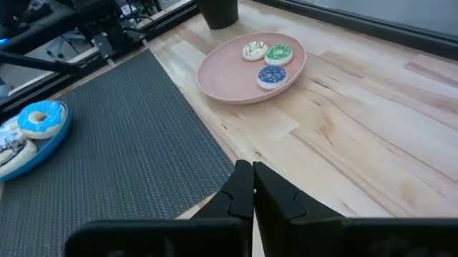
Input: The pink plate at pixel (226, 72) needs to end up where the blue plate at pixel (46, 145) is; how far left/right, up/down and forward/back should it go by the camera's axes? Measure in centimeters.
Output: 32.3 centimeters left, 13.7 centimeters down, 2.8 centimeters back
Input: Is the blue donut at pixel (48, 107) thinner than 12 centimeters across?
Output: yep
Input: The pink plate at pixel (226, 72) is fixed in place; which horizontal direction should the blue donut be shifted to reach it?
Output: right
